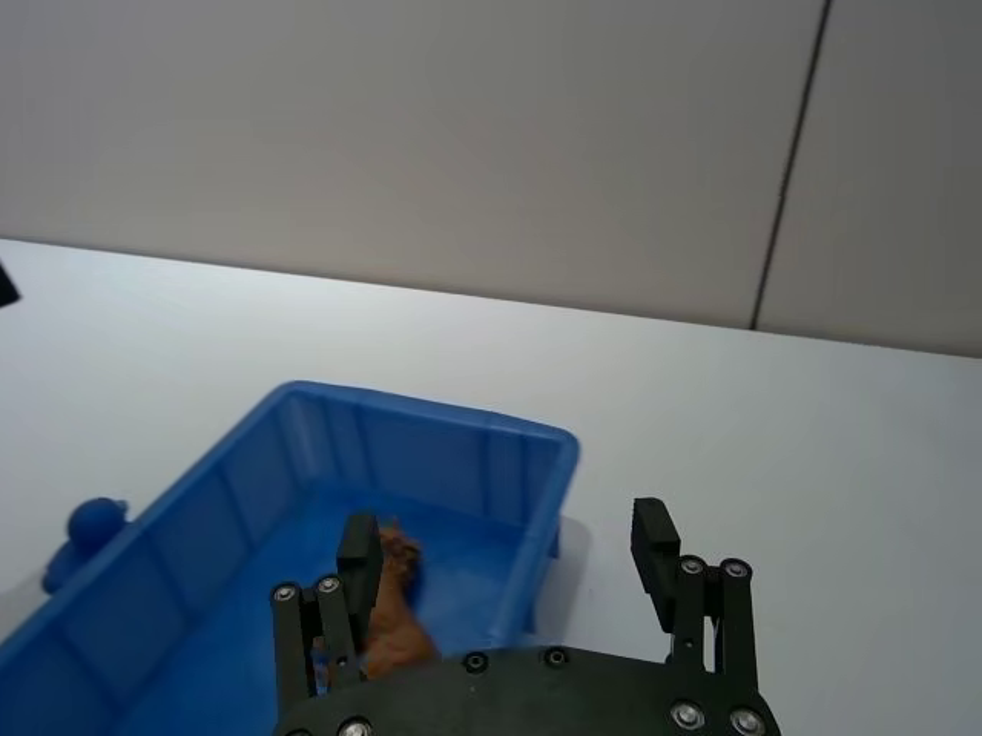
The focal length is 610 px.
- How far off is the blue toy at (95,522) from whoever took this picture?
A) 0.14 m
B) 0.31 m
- B
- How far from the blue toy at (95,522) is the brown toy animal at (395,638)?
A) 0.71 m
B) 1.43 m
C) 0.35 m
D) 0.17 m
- D
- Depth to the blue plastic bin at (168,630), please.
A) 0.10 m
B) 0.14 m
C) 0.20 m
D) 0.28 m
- D
